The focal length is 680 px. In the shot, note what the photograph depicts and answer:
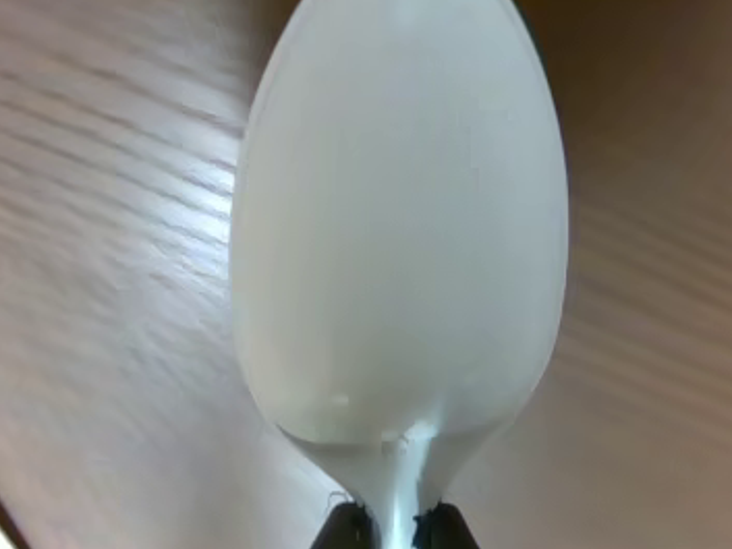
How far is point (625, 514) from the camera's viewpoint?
0.143 m

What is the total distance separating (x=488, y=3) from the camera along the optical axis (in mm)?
89

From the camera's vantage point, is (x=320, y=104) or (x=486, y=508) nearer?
(x=320, y=104)

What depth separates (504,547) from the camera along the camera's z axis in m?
0.149

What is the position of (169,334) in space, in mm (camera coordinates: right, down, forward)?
(-36, 11, 124)

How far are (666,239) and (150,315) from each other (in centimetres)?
9.1

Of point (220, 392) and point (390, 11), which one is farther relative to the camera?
point (220, 392)

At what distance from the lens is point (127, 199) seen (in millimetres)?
112

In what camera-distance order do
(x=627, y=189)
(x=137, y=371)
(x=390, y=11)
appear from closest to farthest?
(x=390, y=11) < (x=627, y=189) < (x=137, y=371)

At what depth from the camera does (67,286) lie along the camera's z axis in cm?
12.0

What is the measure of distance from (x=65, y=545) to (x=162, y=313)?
7.1 cm

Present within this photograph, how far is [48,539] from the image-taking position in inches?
5.99

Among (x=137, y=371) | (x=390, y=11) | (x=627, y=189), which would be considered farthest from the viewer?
(x=137, y=371)

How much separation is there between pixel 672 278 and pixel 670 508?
5.8 cm

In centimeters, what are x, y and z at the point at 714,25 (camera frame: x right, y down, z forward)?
(5.0, -3.6, 9.6)

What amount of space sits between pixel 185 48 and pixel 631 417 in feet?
0.342

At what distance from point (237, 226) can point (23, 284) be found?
0.143 feet

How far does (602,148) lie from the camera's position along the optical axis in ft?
0.344

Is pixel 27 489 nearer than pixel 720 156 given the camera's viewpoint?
No

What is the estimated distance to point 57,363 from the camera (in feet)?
0.420

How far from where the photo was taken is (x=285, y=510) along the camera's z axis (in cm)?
14.5

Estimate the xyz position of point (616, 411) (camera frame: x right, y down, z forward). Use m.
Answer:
(0.049, 0.027, 0.130)

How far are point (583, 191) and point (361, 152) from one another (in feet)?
0.134
